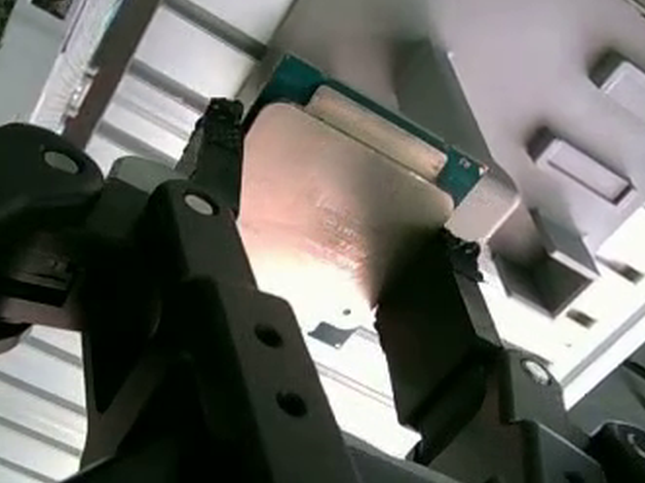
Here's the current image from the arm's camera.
Kindly provide the distance between the cpu at x=332, y=219 and the point at x=534, y=246. 322 millimetres
What's the z-distance of the cpu at x=332, y=219 from the camera? 148 millimetres
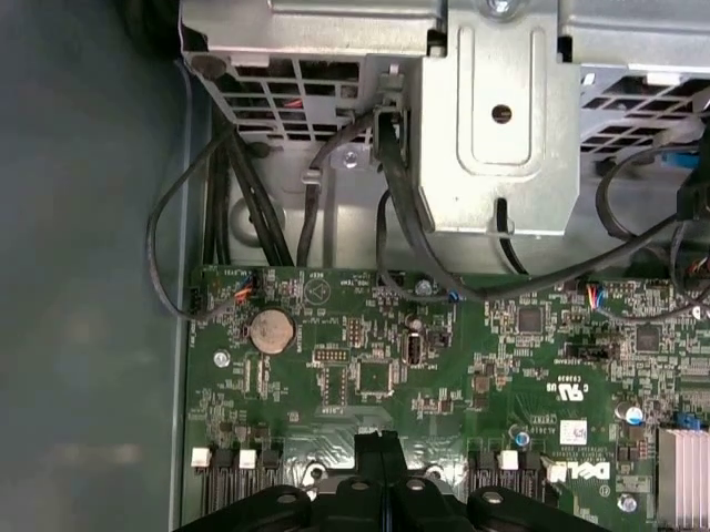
Kindly provide the distance between the point at x=602, y=192 and the point at x=506, y=365. 92 millimetres
What's the z-distance of the green motherboard at x=466, y=365 from the camera? 209 millimetres
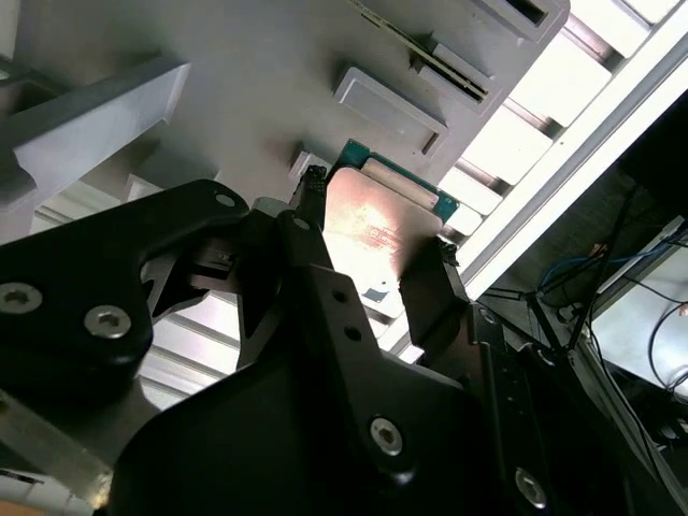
Kindly provide the distance between the point at x=653, y=402 and the cpu at x=377, y=240. 1868 millimetres
What's the z-distance of the cpu at x=377, y=240 from the camera? 149 millimetres
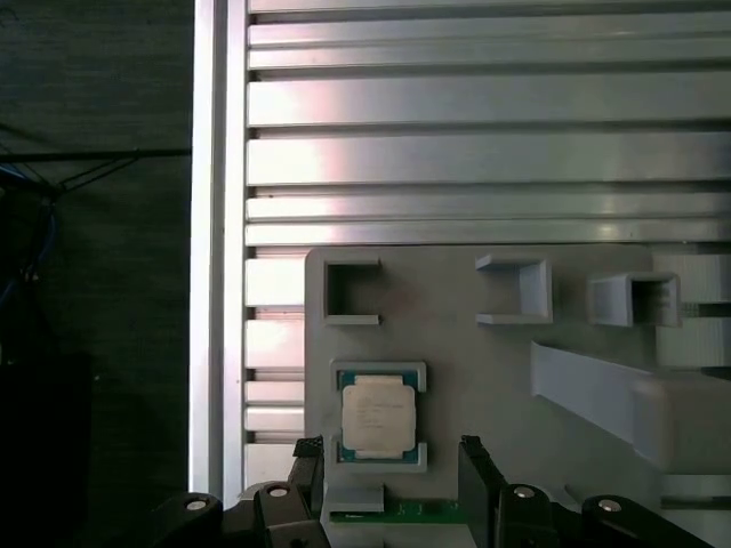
Kindly provide the distance between the point at x=312, y=336 and the grey fixture at x=480, y=365. 106 millimetres
What's the z-distance of the grey fixture at x=480, y=365 from the camera? 281 millimetres
